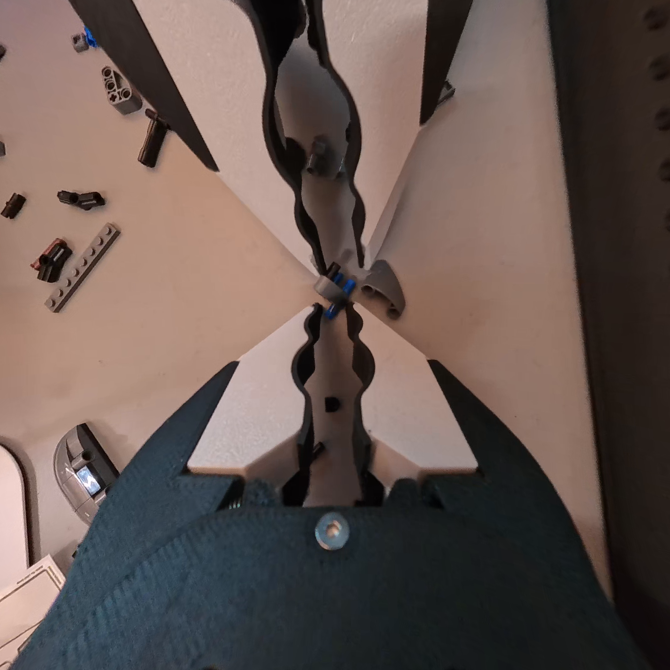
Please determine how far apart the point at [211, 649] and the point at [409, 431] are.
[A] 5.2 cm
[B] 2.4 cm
A
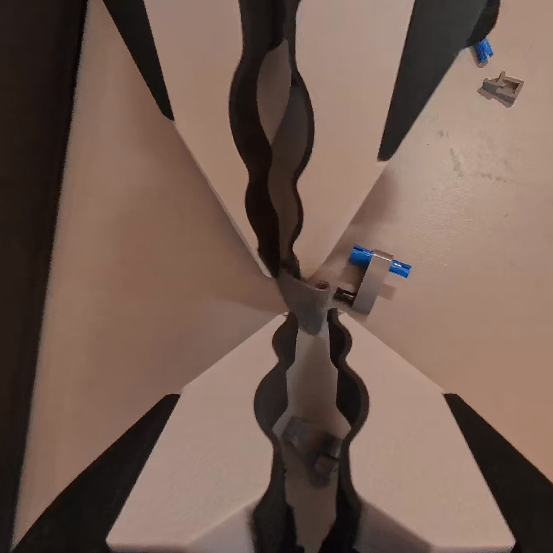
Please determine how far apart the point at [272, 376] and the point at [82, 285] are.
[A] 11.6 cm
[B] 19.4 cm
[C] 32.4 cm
A
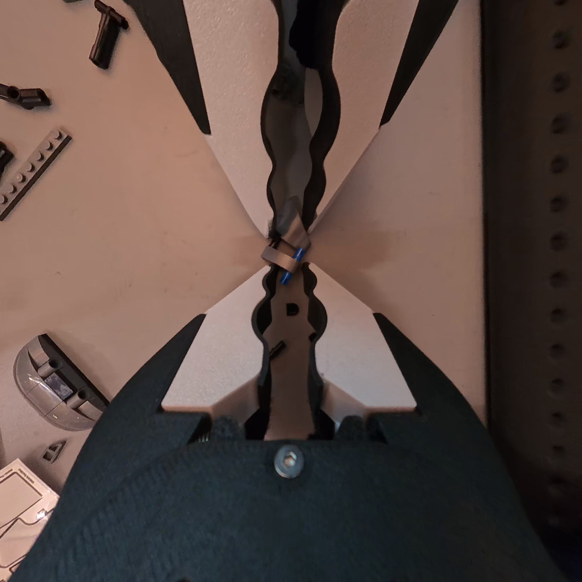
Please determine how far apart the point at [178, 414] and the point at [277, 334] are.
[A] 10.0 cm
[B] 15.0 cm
A
